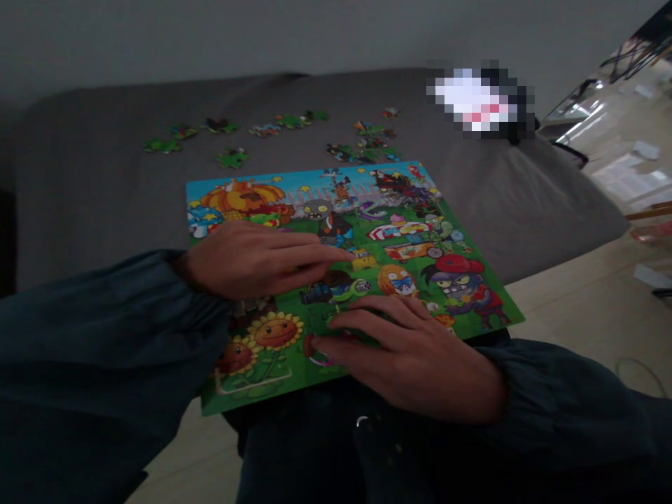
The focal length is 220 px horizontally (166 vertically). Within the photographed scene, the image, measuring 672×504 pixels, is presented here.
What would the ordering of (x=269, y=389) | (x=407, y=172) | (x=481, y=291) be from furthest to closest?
(x=407, y=172) → (x=481, y=291) → (x=269, y=389)

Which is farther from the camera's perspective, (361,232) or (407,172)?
(407,172)

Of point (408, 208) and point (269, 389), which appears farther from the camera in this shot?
point (408, 208)

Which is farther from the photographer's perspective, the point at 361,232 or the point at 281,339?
the point at 361,232

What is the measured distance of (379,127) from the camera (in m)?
0.337

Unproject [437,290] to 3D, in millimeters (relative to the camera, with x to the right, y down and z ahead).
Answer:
(106, 54, 222)

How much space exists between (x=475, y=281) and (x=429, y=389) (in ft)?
0.499

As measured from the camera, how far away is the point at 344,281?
0.754 ft

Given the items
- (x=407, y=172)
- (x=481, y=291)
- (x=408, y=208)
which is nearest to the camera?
(x=481, y=291)

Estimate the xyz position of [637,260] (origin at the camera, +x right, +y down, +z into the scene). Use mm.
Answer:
(1834, 73, 1134)

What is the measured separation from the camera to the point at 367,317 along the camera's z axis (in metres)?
0.162

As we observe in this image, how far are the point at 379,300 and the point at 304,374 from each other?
0.340ft

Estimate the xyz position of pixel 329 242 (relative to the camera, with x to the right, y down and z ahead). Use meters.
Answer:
(-0.006, -0.014, 0.251)

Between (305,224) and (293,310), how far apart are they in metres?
0.122

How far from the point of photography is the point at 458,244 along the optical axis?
0.248 meters

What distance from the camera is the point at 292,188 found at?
0.284 metres

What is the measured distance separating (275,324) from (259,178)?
8.96 inches

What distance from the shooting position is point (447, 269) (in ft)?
0.763

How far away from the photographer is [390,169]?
0.303 metres

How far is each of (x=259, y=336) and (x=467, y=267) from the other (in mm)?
227

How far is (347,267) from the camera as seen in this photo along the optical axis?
0.237 m

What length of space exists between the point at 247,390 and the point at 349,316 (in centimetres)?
11.4

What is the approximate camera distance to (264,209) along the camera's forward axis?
0.270 m
